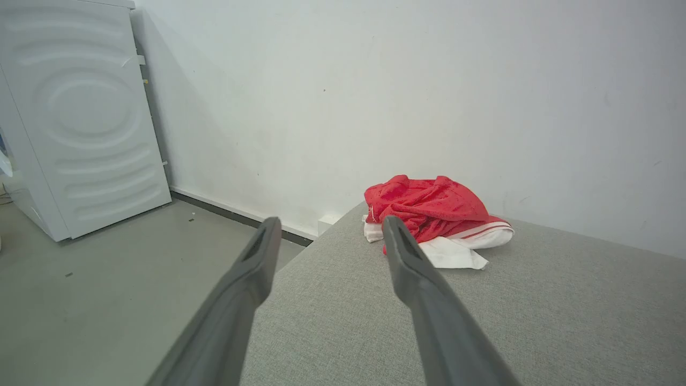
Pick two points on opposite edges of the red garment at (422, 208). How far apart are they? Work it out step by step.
Real size ≈ 16.7 cm
Edges: (369, 207), (486, 210)
Apparent size = sqrt((486 - 369)^2 + (210 - 207)^2) = 117 px
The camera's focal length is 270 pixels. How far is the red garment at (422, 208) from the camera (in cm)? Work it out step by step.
Distance from the camera = focal length * real size / apparent size = 270 * 16.7 / 117 = 38.5 cm
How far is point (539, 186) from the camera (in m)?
0.59
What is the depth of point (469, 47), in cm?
57.1
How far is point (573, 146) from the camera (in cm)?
53.6
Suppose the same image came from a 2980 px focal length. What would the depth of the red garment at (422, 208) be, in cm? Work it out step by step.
Distance from the camera = focal length * real size / apparent size = 2980 * 16.7 / 117 = 425.4 cm
